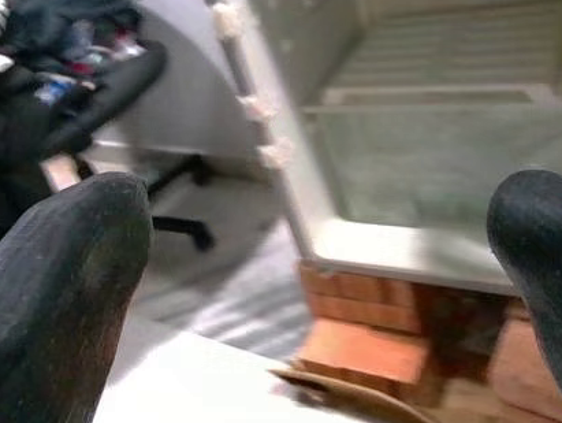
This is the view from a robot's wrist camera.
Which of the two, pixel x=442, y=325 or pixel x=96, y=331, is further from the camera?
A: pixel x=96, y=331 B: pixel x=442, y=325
B

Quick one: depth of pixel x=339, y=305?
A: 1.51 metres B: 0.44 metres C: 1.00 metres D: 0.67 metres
C

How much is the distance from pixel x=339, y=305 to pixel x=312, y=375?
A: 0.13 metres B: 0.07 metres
A

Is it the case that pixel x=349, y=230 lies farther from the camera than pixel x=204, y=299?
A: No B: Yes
A

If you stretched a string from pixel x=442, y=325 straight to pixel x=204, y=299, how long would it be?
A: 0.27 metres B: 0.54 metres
B

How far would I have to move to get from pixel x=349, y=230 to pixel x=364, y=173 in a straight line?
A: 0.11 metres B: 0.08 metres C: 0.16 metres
A

